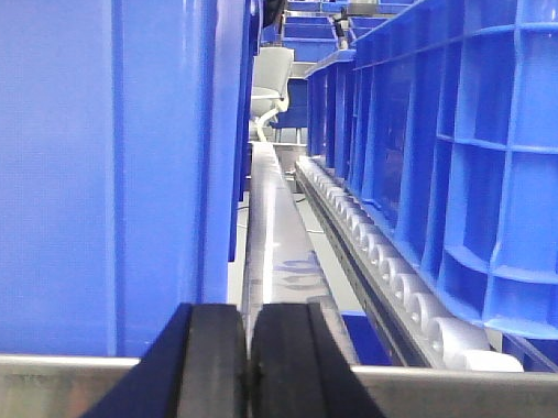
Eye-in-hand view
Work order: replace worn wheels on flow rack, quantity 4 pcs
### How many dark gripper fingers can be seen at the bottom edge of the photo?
Two

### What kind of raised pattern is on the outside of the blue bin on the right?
A grid of ribs

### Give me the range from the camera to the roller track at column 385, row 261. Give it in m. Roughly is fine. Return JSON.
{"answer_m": 0.40}

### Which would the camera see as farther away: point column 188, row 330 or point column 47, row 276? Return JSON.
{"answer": "point column 47, row 276"}

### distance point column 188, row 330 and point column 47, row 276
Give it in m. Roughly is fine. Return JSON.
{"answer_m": 0.13}

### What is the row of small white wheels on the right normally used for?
Letting bins slide along easily

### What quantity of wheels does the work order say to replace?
4 pcs

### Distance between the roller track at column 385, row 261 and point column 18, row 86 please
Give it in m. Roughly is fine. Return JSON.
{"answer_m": 0.28}

